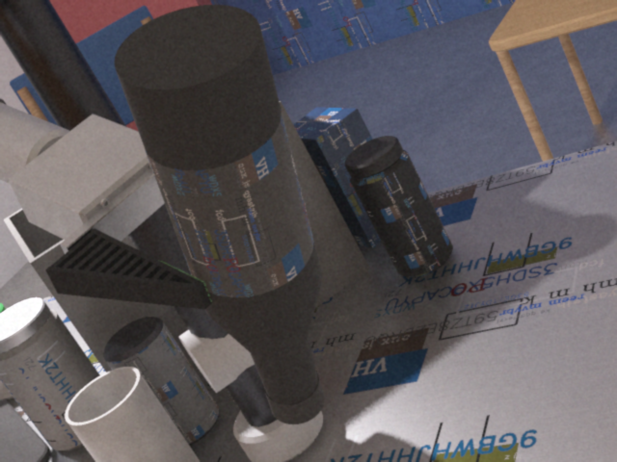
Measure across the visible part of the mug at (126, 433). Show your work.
True size ≈ 7.5 cm
Endpoints: (92, 456), (163, 409)
Size in the image = √((163 − 92)² + (456 − 409)²) = 85 px
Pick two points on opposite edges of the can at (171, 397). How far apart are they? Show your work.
True size ≈ 13.3 cm
Endpoints: (124, 326), (199, 439)
Size in the image = √((199 − 124)² + (439 − 326)²) = 136 px
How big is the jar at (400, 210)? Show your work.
True size ≈ 15.1 cm
Endpoints: (366, 142), (431, 272)
Size in the image = √((431 − 366)² + (272 − 142)²) = 145 px
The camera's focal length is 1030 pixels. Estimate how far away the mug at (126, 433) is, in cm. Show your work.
Distance from the camera = focal length × true size / size in the image = 1030 × 7.5 / 85 = 90.9 cm
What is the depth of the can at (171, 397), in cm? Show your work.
Distance from the camera = focal length × true size / size in the image = 1030 × 13.3 / 136 = 100.7 cm
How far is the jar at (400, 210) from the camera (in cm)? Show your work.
Distance from the camera = focal length × true size / size in the image = 1030 × 15.1 / 145 = 107.3 cm
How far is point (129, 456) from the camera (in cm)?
92.2
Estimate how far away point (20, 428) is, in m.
1.202
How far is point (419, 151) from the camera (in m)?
3.319
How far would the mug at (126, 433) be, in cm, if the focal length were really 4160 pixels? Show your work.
Distance from the camera = focal length × true size / size in the image = 4160 × 7.5 / 85 = 367.1 cm
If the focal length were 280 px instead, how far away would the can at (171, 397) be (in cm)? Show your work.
Distance from the camera = focal length × true size / size in the image = 280 × 13.3 / 136 = 27.4 cm
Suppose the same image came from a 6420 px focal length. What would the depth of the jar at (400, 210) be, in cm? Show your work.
Distance from the camera = focal length × true size / size in the image = 6420 × 15.1 / 145 = 668.6 cm
